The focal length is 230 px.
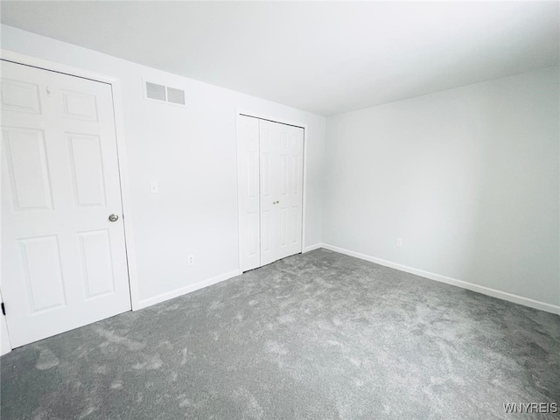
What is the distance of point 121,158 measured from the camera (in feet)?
6.97

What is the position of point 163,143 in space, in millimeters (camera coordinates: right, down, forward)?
(-1211, -694, 2350)

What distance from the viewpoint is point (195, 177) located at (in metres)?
2.62

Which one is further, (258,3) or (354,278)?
(354,278)

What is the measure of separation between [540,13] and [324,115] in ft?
9.06

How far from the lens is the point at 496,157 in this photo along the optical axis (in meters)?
2.50

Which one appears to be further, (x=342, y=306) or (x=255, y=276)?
(x=255, y=276)

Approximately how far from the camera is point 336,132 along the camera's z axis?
398 centimetres

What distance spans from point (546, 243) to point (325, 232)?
8.98ft

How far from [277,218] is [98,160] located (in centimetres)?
232

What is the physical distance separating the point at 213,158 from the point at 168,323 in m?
1.80

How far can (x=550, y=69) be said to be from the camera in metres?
2.16

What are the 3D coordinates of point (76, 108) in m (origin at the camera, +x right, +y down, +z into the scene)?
(-1.71, -0.85, 1.90)

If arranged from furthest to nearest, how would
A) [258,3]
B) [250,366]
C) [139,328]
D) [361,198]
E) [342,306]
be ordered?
[361,198]
[342,306]
[139,328]
[250,366]
[258,3]

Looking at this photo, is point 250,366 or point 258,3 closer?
point 258,3

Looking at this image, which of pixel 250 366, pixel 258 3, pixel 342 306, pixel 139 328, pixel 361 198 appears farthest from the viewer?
pixel 361 198

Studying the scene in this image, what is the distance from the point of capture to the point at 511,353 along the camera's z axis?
176cm

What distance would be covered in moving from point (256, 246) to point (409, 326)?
81.5 inches

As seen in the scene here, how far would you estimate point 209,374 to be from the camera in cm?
158

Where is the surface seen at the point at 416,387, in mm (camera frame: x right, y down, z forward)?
(896, 1160, 1483)

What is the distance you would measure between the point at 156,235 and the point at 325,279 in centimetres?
213

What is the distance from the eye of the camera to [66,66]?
1.83m

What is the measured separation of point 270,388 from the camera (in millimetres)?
1469
